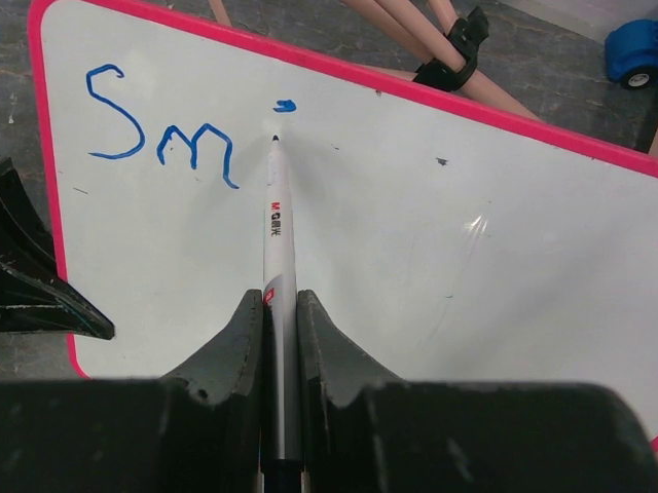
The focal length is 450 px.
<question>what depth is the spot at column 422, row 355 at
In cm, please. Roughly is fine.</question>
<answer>The range from the camera to the spot at column 422, row 355 is 24 cm.</answer>
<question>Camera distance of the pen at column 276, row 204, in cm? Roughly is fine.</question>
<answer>From the lens, the pen at column 276, row 204 is about 16 cm away.</answer>
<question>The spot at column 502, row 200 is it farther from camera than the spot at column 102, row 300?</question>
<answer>No</answer>
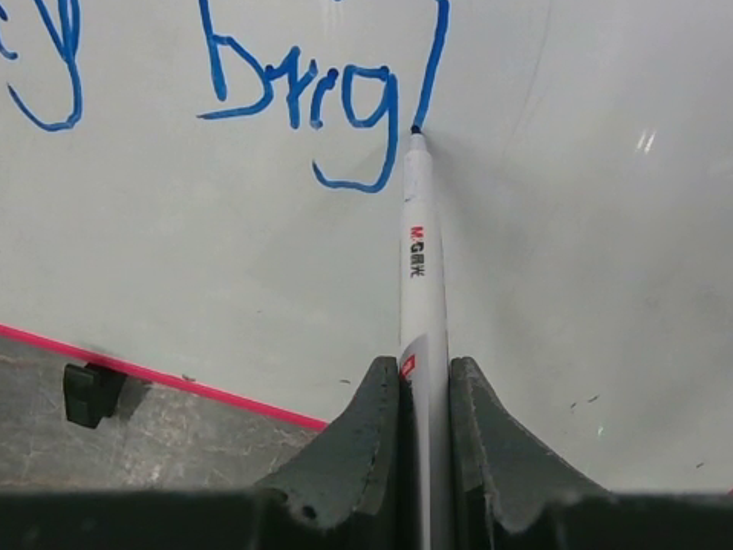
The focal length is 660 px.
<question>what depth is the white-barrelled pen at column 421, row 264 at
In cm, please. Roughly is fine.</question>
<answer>The range from the camera to the white-barrelled pen at column 421, row 264 is 15 cm.</answer>
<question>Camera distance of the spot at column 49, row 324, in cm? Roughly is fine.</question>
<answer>From the lens, the spot at column 49, row 324 is about 29 cm away.</answer>
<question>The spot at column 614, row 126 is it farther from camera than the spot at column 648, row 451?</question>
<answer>No</answer>
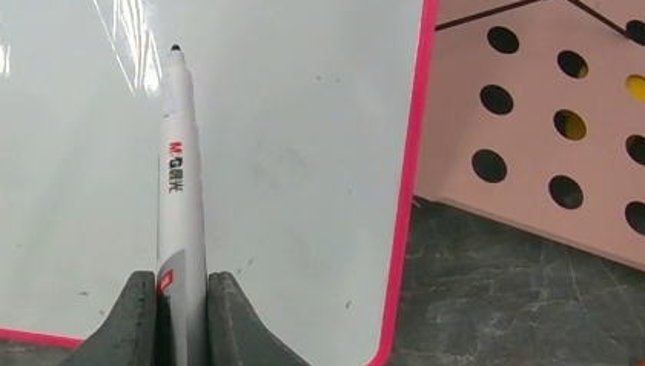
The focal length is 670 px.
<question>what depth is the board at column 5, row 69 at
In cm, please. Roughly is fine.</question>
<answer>The range from the camera to the board at column 5, row 69 is 31 cm.</answer>
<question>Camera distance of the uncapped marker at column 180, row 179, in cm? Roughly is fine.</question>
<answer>From the lens, the uncapped marker at column 180, row 179 is about 14 cm away.</answer>
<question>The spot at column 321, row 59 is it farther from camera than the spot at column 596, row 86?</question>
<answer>No</answer>
